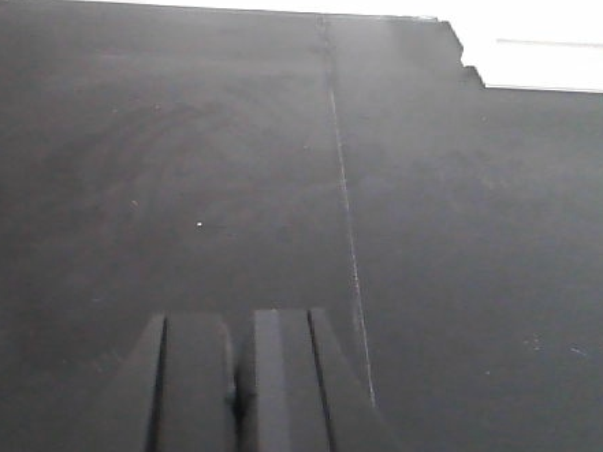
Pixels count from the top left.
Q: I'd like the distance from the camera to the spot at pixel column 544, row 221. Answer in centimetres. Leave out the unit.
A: 44.5
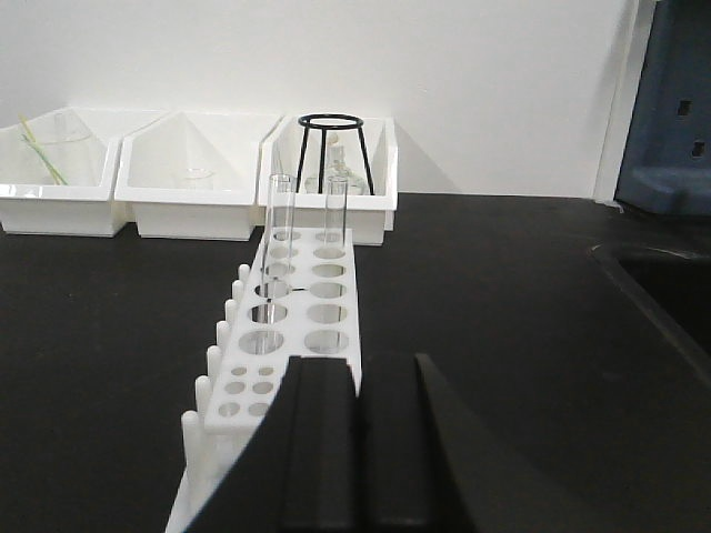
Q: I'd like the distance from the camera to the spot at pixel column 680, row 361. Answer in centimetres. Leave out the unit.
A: 44.8
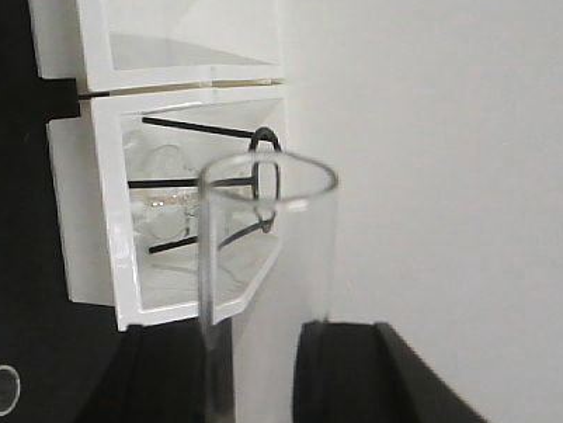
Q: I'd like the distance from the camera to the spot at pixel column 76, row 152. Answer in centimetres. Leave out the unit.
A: 43.9
